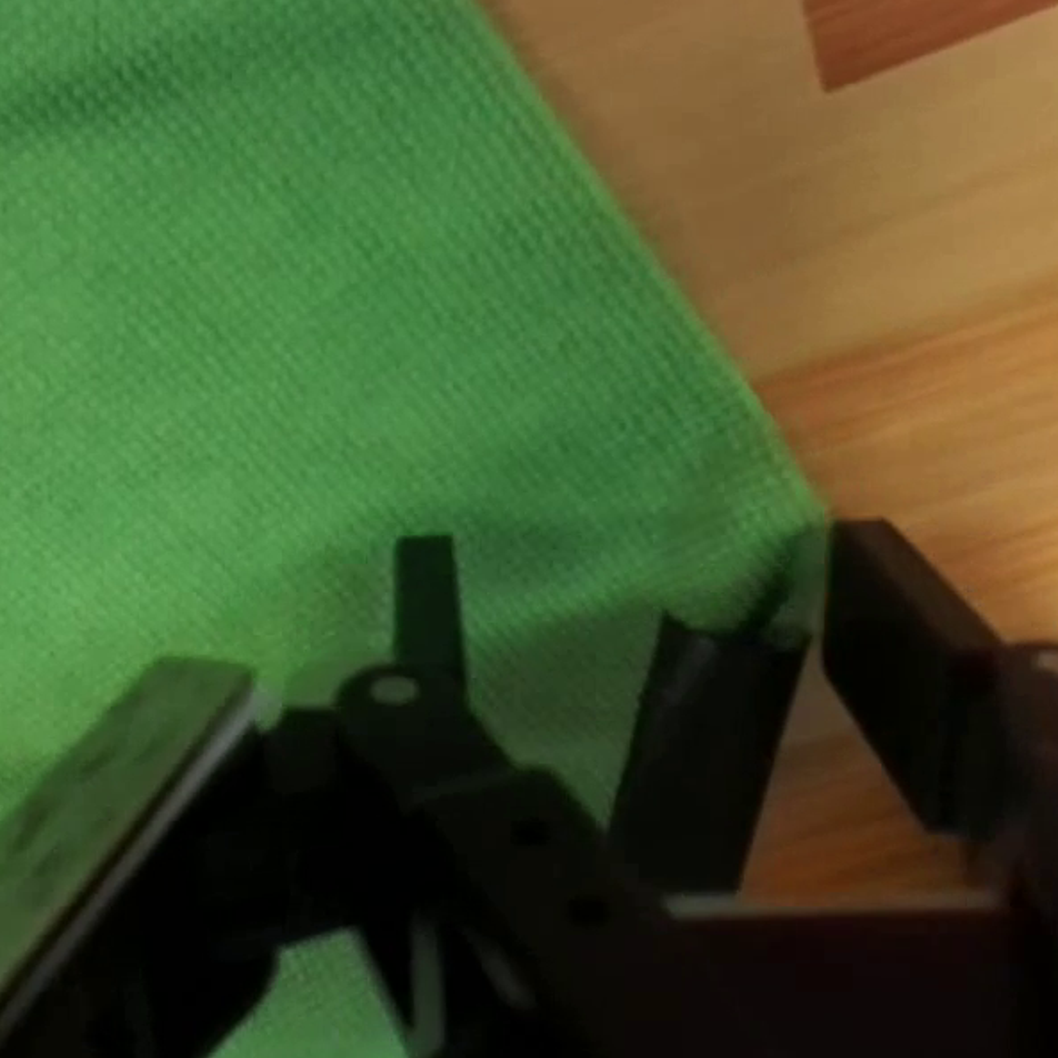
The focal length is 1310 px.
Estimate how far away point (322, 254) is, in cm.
16.1
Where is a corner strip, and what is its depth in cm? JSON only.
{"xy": [705, 748], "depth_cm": 16.9}
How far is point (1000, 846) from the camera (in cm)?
11.0
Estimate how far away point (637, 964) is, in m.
0.08
